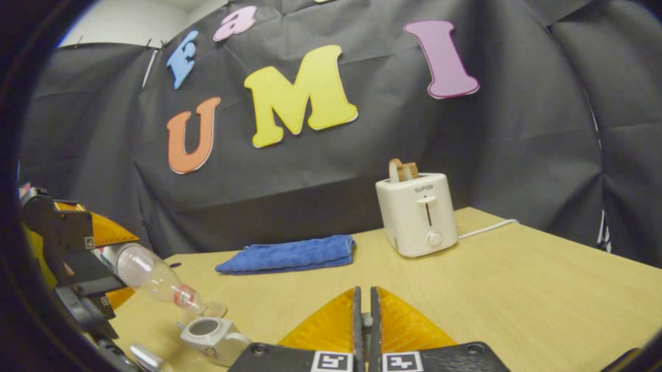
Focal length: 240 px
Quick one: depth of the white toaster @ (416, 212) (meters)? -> 0.393 m
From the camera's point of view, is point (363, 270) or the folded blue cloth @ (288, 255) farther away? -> The folded blue cloth @ (288, 255)
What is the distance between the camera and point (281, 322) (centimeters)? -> 27.7 cm
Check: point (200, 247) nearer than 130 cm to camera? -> Yep
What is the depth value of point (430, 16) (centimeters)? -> 52.5 cm
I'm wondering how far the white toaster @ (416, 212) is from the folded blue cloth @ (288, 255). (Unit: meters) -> 0.313 m
